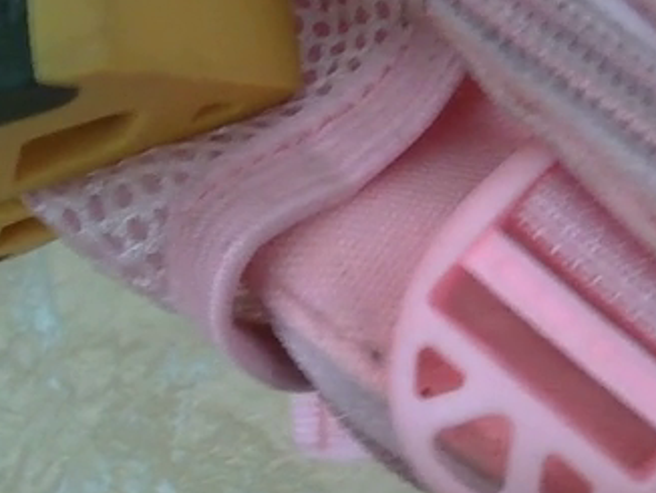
The actual distance between the spot at pixel (365, 349) and the spot at pixel (31, 105) is close to thirty-three millimetres.
The spot at pixel (365, 351) lies at roughly seventy-one millimetres from the camera.
The distance of the spot at pixel (11, 389) from the spot at pixel (365, 351) is about one hundred ninety millimetres.
